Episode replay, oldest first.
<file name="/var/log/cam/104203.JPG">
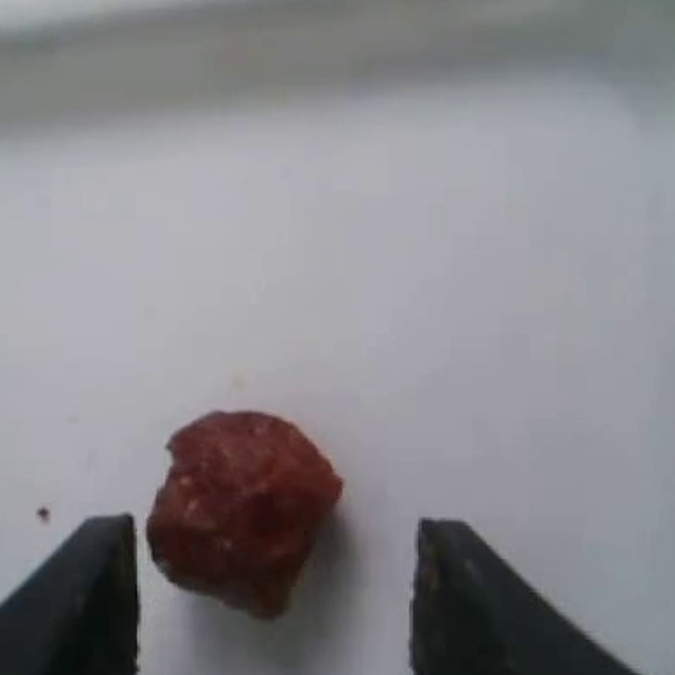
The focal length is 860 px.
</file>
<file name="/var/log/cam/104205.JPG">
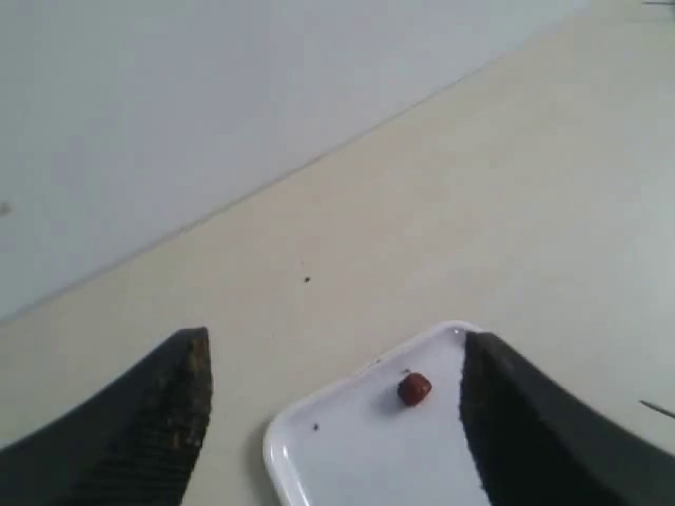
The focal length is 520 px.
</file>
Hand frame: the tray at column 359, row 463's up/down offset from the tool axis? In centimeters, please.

The up/down move of the end effector in its own frame that lines it up with the tray at column 359, row 463 is 21.4cm down.

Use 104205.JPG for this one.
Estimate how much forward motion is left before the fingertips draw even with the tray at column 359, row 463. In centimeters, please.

Moving straight along its axis, the tool tip reaches the level of the tray at column 359, row 463 after 18.8cm.

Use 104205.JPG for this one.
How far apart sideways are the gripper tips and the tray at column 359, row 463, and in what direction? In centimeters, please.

Laterally, the tray at column 359, row 463 lies away from the gripper tips by 1.5cm to the right.

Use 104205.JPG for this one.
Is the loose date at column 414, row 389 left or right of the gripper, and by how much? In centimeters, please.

To line the gripper up with the loose date at column 414, row 389, it needs to move 5.5cm to the right.

